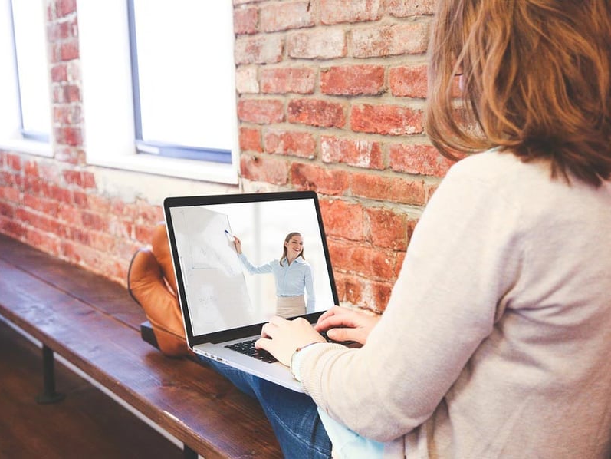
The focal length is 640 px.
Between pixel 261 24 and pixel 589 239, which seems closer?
pixel 589 239

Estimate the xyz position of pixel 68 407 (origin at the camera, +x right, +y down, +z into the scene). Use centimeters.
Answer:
(-90, 68, 242)

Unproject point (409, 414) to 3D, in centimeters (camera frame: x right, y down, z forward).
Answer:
(14, 25, 86)

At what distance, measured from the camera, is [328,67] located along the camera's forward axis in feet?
5.44

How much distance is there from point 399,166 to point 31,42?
2557 mm

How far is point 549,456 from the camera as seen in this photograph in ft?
2.91

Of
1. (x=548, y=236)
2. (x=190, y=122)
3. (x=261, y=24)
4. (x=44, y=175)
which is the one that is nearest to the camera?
(x=548, y=236)

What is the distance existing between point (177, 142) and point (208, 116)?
245 millimetres

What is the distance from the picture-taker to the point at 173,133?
259cm

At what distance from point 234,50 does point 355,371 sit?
51.5 inches

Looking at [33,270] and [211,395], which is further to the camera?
[33,270]

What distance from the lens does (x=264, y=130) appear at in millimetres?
1901

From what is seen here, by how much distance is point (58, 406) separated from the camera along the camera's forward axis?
2.42 metres

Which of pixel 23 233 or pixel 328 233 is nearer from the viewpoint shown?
pixel 328 233

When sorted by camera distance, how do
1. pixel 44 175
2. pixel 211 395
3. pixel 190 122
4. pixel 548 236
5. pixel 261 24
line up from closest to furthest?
pixel 548 236 → pixel 211 395 → pixel 261 24 → pixel 190 122 → pixel 44 175

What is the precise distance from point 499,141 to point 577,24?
170mm

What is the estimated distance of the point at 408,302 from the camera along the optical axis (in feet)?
2.66

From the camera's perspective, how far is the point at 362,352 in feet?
2.95

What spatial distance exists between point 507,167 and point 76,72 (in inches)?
89.9

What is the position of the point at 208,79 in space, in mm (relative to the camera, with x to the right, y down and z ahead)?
(-361, -556, 2365)

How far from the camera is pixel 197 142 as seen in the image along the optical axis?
248 centimetres

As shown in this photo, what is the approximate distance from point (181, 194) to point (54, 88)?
1.04 meters

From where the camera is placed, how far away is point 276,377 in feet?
3.68
